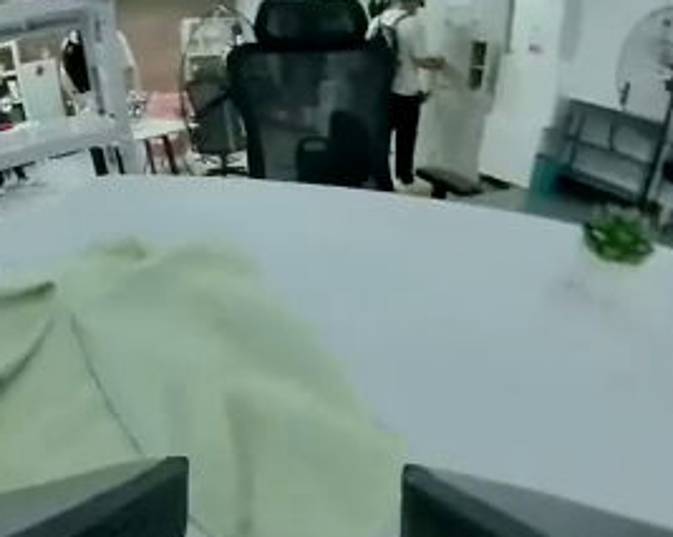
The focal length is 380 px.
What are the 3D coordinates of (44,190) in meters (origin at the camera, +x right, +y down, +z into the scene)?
(-3.078, -0.871, 3.317)

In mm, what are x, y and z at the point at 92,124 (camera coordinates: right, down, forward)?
(-839, -514, 1122)

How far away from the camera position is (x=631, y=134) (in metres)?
2.387

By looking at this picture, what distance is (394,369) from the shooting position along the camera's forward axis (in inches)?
9.99

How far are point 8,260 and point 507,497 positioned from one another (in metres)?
0.527

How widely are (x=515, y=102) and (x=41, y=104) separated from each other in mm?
5624

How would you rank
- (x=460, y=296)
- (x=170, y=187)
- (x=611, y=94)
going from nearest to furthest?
(x=460, y=296) < (x=170, y=187) < (x=611, y=94)

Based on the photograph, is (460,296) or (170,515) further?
(460,296)

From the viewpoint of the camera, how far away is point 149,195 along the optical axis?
54.2 centimetres

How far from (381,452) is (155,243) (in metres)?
0.337

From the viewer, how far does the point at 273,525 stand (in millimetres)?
159

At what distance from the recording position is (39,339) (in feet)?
0.850

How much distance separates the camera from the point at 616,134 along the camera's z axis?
2480mm

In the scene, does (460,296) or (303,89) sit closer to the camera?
(460,296)

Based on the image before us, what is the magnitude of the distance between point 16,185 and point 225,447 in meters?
5.048

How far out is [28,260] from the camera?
1.193 ft

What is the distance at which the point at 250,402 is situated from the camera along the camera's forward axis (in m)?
0.223

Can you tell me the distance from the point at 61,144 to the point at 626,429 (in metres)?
1.354

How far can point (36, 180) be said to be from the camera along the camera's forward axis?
360.3cm

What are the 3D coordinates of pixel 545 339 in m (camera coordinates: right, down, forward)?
(0.167, 0.054, 0.283)

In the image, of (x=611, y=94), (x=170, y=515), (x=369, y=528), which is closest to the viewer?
(x=170, y=515)

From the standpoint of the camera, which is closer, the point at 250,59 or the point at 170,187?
the point at 170,187

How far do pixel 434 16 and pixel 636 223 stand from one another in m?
3.486
